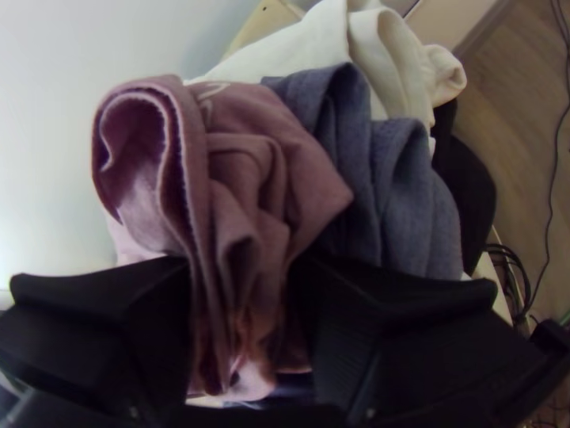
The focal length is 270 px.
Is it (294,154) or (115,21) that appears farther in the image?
(115,21)

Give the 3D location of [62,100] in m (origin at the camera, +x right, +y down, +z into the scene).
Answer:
(-0.395, -0.193, 0.333)

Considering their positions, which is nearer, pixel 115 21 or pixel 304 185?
pixel 304 185

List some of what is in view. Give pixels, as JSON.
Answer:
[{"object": "floor", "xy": [509, 175]}]

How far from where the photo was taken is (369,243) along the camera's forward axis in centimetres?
9.3

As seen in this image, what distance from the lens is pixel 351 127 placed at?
94 mm

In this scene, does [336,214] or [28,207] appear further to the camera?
[28,207]

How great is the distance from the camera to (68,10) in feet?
0.683

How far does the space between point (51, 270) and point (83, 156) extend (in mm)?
784

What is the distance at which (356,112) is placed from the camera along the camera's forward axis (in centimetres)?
9.3

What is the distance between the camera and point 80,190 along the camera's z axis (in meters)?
0.553

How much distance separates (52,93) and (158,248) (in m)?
0.474

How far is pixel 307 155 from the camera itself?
0.285 ft

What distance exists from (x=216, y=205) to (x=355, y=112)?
0.060 m

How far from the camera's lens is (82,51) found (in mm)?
282

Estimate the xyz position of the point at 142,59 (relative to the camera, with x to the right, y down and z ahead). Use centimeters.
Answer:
(-23.7, -25.7, 35.8)

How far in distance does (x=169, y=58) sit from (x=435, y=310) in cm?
49.7

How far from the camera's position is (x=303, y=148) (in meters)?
0.087
